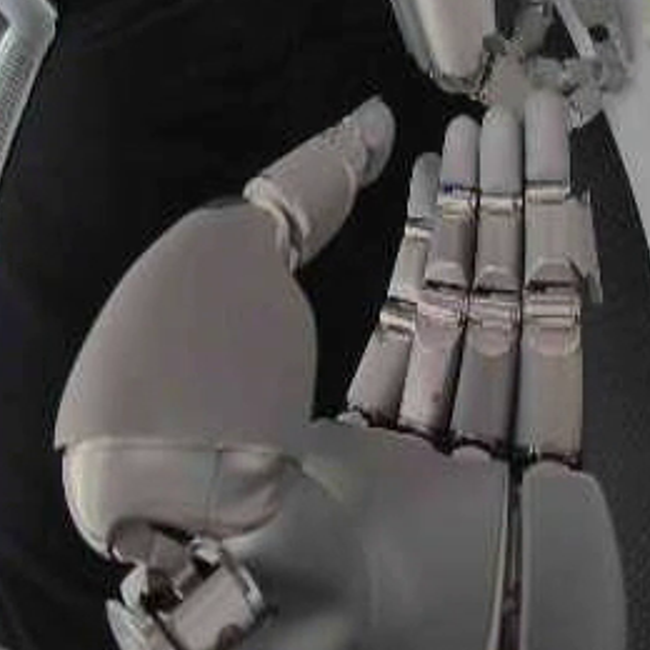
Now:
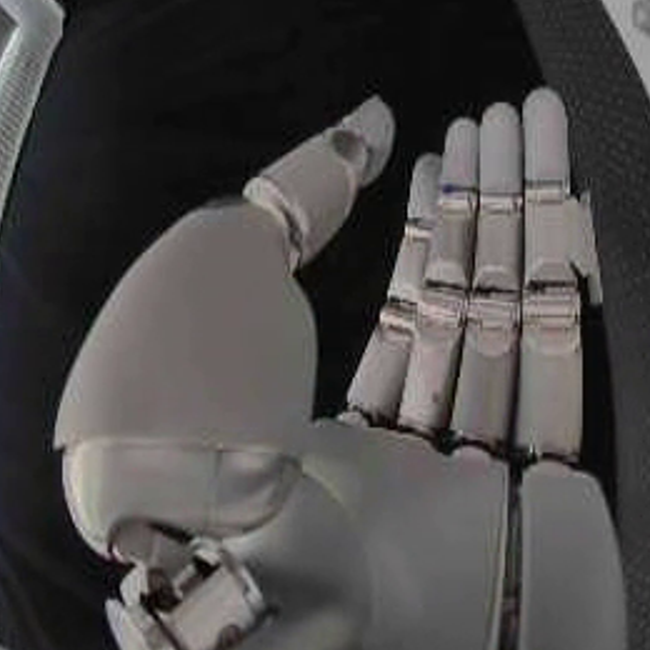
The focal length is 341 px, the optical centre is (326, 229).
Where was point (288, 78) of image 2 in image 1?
[279, 95]
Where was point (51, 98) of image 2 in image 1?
[41, 99]
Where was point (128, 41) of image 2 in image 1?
[121, 47]
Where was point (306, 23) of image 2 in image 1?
[297, 40]
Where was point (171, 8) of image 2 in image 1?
[164, 17]
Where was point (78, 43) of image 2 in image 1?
[71, 45]
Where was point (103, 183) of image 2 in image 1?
[93, 189]
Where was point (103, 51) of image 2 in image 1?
[95, 55]
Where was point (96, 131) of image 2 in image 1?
[86, 136]
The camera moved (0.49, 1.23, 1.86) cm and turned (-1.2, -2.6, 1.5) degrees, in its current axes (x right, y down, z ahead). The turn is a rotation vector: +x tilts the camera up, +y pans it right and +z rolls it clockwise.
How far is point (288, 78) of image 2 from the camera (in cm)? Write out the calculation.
In image 1: (279, 95)
Lens distortion: too large to triangulate
Depth by eye ≈ 82.6 cm
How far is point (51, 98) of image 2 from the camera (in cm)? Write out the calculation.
In image 1: (41, 99)
Lens distortion: too large to triangulate
Depth by eye ≈ 116.9 cm
